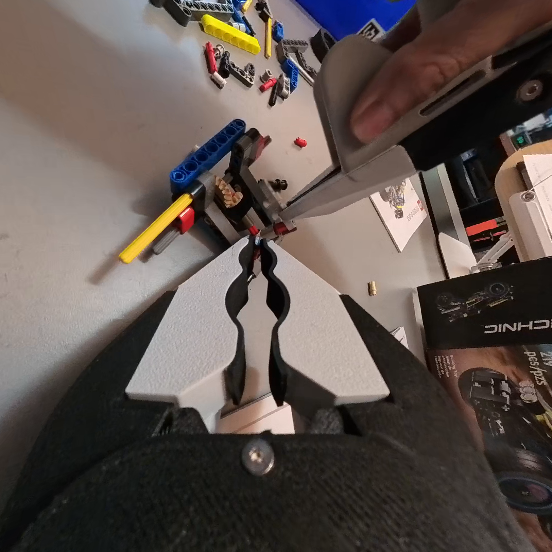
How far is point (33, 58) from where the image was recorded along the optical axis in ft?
0.36

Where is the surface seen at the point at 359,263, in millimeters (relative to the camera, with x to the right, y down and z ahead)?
(74, -12, 252)

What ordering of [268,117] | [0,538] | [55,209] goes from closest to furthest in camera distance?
[0,538] → [55,209] → [268,117]

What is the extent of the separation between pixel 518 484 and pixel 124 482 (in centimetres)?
29.5

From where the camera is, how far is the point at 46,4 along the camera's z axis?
0.12m

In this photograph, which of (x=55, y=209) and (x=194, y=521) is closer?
(x=194, y=521)

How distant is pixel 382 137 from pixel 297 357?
94 millimetres

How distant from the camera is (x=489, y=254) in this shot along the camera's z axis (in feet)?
1.40

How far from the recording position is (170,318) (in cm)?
8.2

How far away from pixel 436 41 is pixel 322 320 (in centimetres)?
9.7

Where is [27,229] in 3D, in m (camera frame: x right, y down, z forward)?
(-0.094, -0.017, 0.096)

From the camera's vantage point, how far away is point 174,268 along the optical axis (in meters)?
0.13

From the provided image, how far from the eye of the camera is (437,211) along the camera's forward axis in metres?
0.46

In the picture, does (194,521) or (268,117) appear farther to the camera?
(268,117)

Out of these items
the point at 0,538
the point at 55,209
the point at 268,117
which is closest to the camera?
the point at 0,538

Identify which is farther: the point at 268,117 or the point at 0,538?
the point at 268,117

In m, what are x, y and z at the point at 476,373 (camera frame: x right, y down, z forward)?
(0.172, 0.084, 0.254)

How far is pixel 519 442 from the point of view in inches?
8.92

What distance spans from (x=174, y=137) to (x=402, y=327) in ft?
0.81

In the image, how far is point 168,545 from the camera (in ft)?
0.13

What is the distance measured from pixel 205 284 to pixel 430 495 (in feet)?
0.25

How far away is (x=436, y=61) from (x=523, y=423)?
0.26m

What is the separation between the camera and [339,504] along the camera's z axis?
0.152 ft
